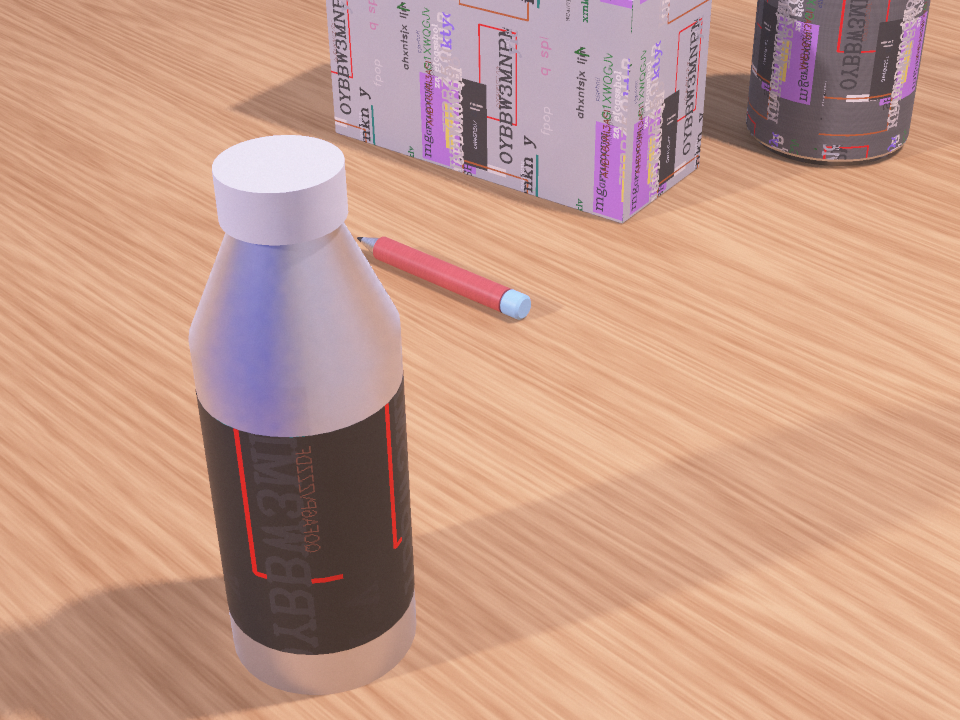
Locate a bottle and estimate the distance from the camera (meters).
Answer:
[304,425], 0.337 meters

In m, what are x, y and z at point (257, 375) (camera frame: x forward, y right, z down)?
(0.331, -0.051, 0.004)

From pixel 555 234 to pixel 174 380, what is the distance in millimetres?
174

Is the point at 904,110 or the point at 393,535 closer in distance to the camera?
the point at 393,535

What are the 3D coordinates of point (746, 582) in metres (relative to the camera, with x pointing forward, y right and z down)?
(0.420, 0.078, 0.065)

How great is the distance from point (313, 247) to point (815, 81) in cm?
36.1

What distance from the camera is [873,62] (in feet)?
2.020

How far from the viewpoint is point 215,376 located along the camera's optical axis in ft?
1.103

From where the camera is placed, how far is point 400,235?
23.56 inches

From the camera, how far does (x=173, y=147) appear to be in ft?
2.206

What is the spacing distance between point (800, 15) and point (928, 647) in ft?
1.024

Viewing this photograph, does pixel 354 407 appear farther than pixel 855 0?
No

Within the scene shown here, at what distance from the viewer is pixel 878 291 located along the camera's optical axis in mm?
555

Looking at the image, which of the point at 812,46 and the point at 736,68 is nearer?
the point at 812,46

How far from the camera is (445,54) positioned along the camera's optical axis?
61.8 centimetres

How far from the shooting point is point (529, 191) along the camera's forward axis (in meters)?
0.625

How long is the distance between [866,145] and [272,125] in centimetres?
27.6

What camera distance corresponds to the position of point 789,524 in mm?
442
